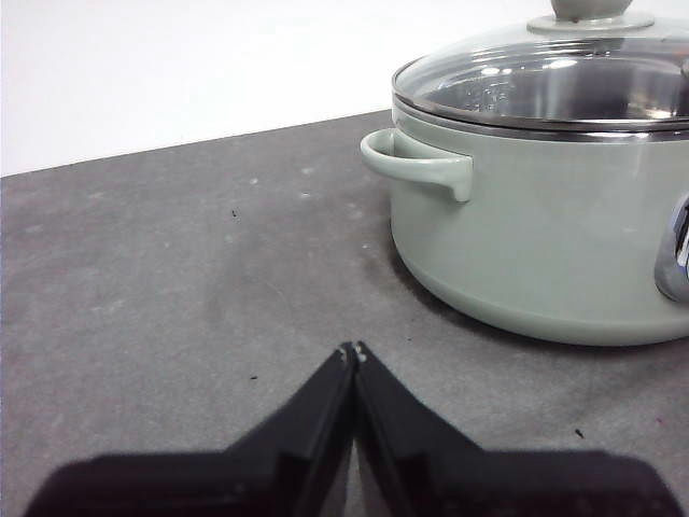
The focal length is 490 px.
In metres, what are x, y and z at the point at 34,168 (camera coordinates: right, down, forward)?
(-0.452, -0.129, 0.700)

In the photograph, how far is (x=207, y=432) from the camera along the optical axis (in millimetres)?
271

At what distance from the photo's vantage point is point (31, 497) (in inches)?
9.70

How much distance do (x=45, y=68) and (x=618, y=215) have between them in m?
0.71

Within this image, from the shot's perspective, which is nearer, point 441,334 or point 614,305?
point 614,305

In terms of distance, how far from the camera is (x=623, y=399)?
26.2cm

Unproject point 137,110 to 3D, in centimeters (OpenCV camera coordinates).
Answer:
(-30.8, -21.3, 70.3)

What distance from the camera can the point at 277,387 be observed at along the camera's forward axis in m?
0.29

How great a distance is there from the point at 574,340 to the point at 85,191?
1.894ft

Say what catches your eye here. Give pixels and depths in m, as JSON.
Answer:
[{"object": "desk", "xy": [162, 301], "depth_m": 0.385}]

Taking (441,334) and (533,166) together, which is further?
(441,334)

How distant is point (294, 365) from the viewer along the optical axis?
1.012 feet

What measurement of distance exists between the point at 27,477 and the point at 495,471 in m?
0.29

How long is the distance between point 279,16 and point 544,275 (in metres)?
0.61

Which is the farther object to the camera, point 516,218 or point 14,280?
point 14,280

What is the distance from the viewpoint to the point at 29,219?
0.55 meters

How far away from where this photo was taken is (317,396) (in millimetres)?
98

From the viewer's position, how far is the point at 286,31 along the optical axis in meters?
0.72
